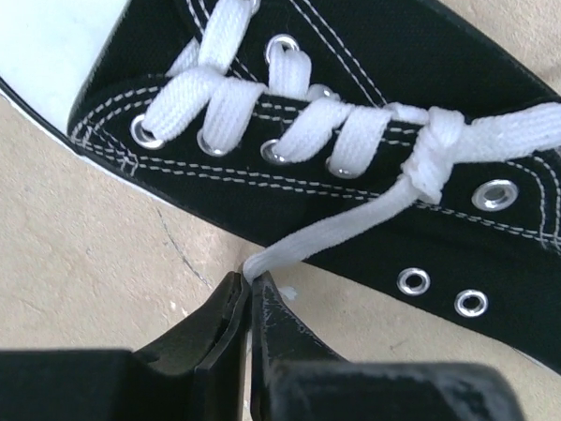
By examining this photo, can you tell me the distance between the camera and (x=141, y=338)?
6.29 inches

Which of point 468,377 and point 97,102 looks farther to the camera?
point 97,102

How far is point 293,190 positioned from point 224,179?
0.063 ft

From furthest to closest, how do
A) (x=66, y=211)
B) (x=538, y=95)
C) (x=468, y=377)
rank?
1. (x=66, y=211)
2. (x=538, y=95)
3. (x=468, y=377)

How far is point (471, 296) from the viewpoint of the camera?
4.39 inches

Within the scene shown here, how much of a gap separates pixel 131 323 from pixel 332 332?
0.261 feet

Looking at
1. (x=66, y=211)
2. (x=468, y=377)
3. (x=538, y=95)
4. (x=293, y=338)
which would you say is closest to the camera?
(x=468, y=377)

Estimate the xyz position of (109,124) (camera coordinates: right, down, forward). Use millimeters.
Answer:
(-43, -22, 100)

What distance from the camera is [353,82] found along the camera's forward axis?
0.11 m

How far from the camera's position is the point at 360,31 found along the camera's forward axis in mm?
104

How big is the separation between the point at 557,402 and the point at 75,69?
0.662ft

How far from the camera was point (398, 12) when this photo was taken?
10.3 centimetres

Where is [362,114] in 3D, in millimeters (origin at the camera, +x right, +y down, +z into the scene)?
(18, -21, 89)

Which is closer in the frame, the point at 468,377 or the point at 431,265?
the point at 468,377

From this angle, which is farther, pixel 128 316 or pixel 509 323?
pixel 128 316

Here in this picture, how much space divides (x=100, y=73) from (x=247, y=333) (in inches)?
2.96

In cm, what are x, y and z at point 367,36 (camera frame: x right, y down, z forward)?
(2.2, -4.5, 10.4)

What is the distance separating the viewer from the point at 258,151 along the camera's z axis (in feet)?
0.33

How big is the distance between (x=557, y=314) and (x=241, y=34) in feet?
0.37

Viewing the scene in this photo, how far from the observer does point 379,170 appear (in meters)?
0.10

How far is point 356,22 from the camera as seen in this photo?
10.3 cm

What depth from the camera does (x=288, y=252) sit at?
11.5 centimetres
